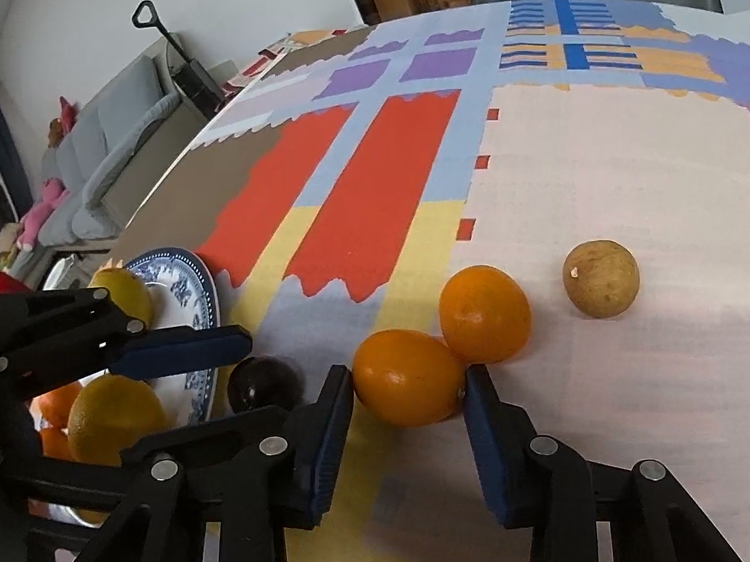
With the gripper camera fixed, should the brown round fruit at (x=599, y=271) be shifted right or left to centre it horizontally?
left
Which way along the image's horizontal axis does the brown round fruit at (x=599, y=271) need to go to meet the large orange fruit at (x=484, y=310)? Reply with left or right.
left
From this view, does the large orange fruit at (x=484, y=310) appear wider than 0.6 inches? Reply YES or NO.
YES
